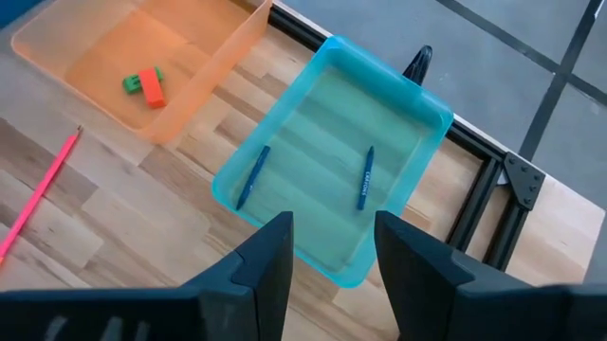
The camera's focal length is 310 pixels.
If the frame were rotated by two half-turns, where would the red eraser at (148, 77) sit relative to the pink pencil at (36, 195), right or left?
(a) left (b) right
(b)
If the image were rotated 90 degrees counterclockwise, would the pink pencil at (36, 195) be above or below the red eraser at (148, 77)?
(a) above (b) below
(b)
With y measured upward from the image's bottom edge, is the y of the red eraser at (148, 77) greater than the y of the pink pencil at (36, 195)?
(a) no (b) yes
(b)
